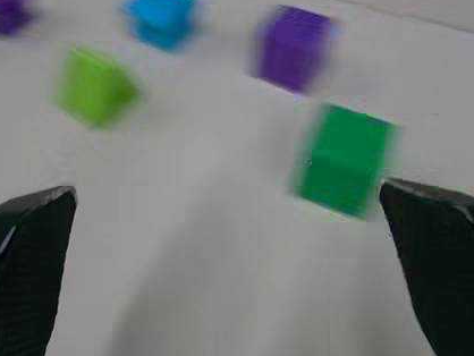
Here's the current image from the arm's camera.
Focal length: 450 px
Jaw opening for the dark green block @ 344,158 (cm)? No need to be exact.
3 cm
